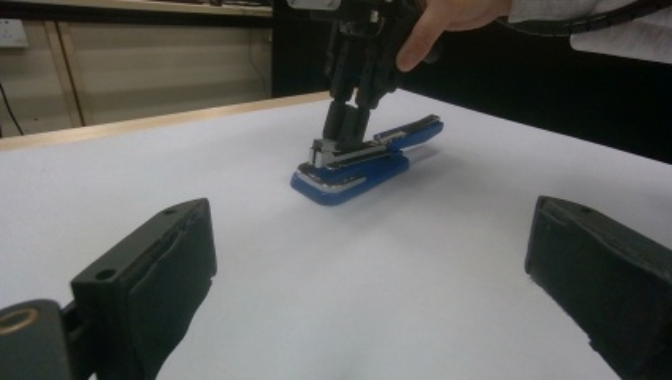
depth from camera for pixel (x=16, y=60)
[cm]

112.6 centimeters

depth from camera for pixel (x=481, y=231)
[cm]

28.8 centimeters

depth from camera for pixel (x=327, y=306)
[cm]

20.2 centimeters

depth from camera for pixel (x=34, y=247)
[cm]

21.6 centimeters

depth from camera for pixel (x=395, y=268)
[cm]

23.8 centimeters

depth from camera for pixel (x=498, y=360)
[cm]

18.3 centimeters

